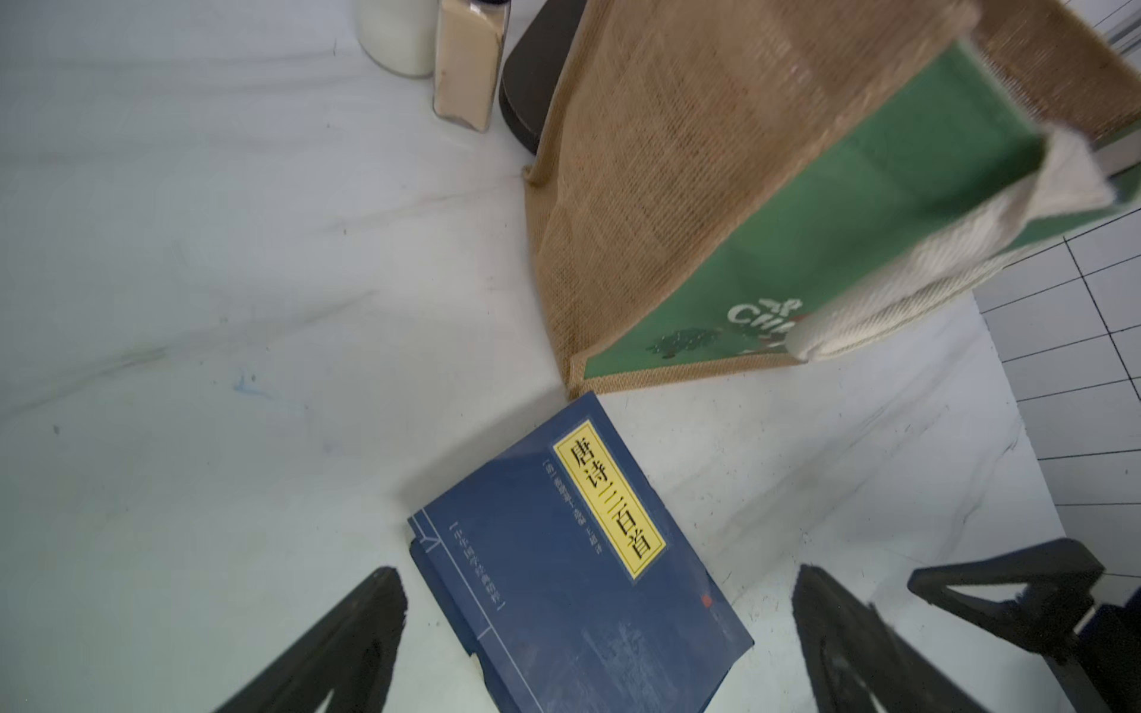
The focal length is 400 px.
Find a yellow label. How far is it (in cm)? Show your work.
Location: (612, 501)
Endpoints: (570, 434), (650, 562)
Span in pixels = √((650 − 570)² + (562 − 434)²) = 151 px
True span ≈ 9.0 cm
Distance from the camera = focal length × true span ÷ span in pixels = 400 × 9.0 ÷ 151 = 23.8 cm
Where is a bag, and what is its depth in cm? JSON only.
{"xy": [794, 169], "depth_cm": 11.7}
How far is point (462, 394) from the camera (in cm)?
25.9
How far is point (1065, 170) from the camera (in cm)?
10.2
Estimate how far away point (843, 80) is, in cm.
10.1
